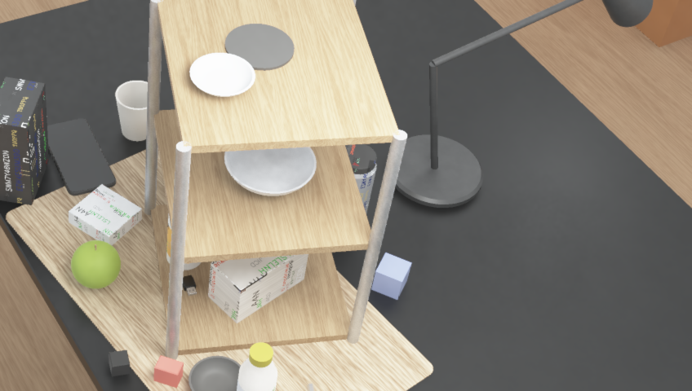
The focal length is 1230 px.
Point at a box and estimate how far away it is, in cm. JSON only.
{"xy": [22, 139], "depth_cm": 176.6}
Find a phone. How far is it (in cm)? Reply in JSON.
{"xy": [78, 157], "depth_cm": 193.7}
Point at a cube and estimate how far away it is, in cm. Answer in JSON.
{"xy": [391, 276], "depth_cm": 181.3}
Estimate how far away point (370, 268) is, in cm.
164.7
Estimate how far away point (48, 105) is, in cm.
202.3
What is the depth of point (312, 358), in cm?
174.1
